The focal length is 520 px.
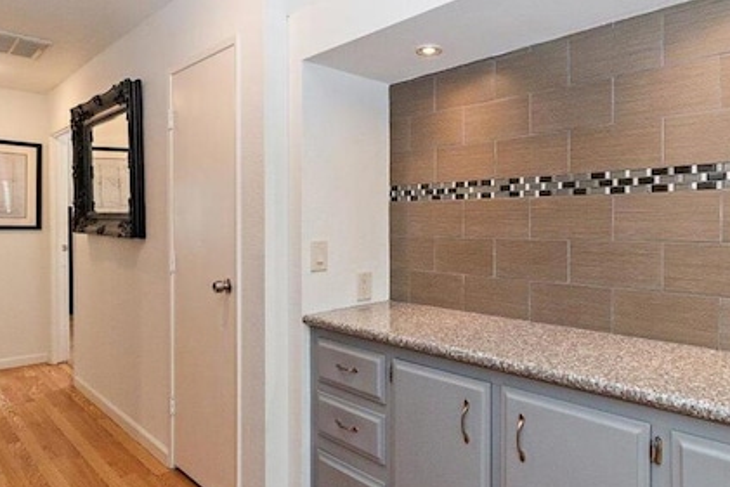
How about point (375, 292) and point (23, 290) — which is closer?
point (375, 292)

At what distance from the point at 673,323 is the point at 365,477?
120cm

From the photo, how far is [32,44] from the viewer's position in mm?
3496

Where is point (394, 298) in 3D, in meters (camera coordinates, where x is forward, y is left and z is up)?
(2.46, -0.15, -0.26)

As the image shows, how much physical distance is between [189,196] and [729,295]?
2.31 m

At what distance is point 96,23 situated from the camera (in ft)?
10.2

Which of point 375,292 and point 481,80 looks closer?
point 481,80

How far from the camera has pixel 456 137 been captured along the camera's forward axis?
2156mm

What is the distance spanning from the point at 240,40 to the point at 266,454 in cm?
171

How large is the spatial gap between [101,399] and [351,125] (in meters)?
2.75

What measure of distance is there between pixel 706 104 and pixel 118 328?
11.2 ft

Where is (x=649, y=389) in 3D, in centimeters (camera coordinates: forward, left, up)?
(113, -66, -34)

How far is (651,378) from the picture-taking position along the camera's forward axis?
47.0 inches

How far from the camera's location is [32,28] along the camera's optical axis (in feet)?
10.7

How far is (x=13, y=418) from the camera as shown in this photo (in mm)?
3713

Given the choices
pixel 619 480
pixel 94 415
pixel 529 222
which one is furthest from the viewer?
pixel 94 415

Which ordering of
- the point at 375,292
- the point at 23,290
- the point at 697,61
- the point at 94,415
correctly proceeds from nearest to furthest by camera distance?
the point at 697,61 → the point at 375,292 → the point at 94,415 → the point at 23,290

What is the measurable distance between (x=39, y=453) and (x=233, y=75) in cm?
241

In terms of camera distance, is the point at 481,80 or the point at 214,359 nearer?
the point at 481,80

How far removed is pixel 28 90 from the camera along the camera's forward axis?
4.81 metres

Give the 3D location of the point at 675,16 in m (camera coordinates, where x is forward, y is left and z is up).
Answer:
(1.47, -0.96, 0.70)

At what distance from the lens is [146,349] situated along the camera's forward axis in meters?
3.14

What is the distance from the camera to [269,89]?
6.98 feet
